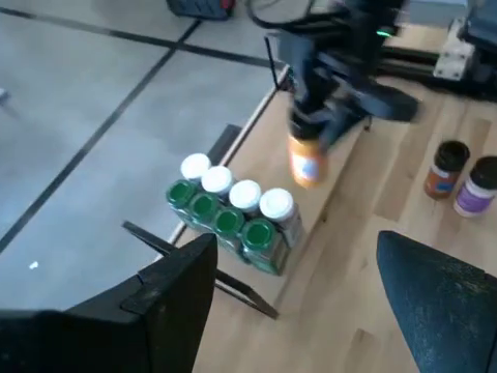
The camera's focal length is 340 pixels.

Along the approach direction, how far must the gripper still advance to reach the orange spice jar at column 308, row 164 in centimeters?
29.1 centimetres
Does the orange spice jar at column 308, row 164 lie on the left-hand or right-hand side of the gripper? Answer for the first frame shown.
right
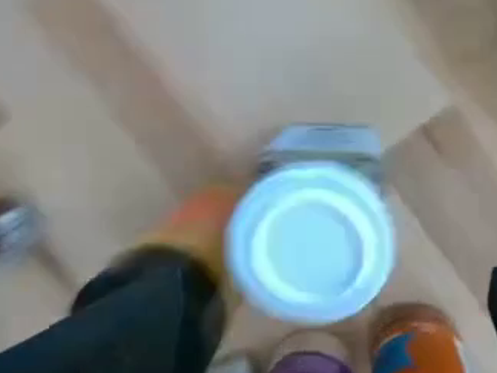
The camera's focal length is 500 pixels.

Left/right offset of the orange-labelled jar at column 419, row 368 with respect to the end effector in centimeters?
3.9 centimetres right
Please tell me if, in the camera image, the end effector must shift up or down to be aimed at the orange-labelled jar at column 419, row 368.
down
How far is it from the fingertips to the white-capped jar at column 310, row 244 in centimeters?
2.5 centimetres
